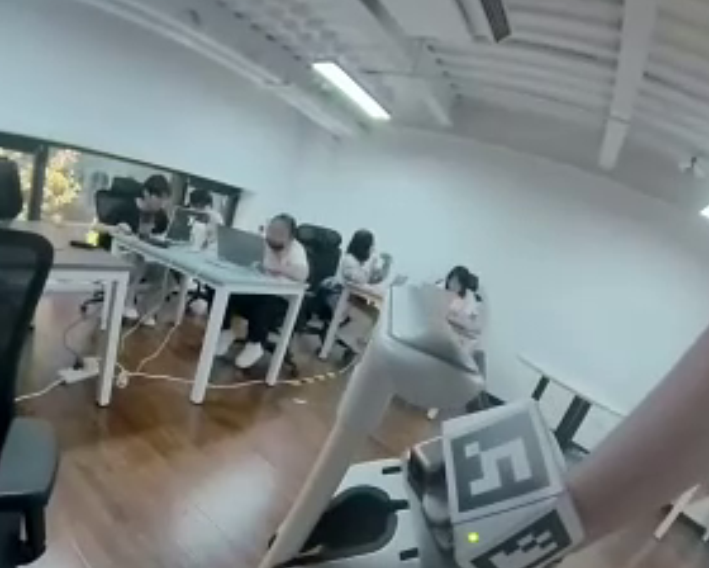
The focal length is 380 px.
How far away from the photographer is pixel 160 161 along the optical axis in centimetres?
358.4

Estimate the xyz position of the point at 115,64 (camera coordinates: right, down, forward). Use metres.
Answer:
(-1.906, -2.091, 2.865)

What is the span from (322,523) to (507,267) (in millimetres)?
4350

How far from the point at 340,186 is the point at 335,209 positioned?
304mm

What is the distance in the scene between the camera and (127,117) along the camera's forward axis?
313.2cm

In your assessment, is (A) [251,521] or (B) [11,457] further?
(A) [251,521]

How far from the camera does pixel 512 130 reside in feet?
14.347

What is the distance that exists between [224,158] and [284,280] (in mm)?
2582

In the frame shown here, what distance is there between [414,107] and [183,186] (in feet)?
9.351

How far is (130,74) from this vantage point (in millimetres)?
3021

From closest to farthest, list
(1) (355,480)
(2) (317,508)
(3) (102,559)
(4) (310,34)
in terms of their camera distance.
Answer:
(2) (317,508), (1) (355,480), (3) (102,559), (4) (310,34)

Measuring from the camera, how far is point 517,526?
0.563 ft

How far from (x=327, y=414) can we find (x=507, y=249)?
9.242ft

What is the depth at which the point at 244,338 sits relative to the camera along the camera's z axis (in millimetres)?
2745

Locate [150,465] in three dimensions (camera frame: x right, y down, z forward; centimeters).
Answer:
(-81.5, 74.2, 129.3)

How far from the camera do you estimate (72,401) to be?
1.453 meters

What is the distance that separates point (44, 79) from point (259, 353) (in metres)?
2.870

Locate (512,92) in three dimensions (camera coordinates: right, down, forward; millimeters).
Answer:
(1654, -1929, 3986)

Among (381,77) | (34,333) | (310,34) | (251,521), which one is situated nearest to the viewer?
(251,521)

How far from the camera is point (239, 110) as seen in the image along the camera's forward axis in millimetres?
4227

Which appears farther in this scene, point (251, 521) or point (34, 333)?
point (34, 333)

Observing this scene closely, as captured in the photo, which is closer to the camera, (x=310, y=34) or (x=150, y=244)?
(x=150, y=244)

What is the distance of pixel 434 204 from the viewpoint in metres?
4.663
